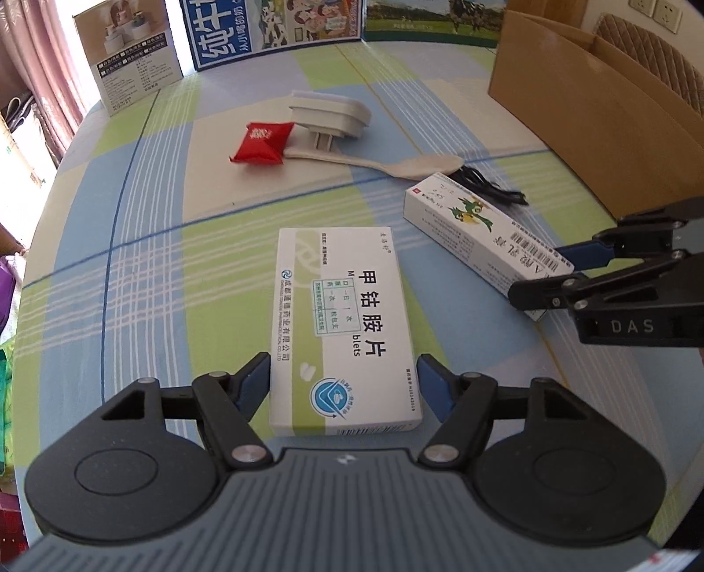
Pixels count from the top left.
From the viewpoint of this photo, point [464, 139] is 0.299 m away.
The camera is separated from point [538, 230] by 0.237 m.
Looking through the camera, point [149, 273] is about 0.216 m away.
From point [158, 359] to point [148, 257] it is 0.087 m.
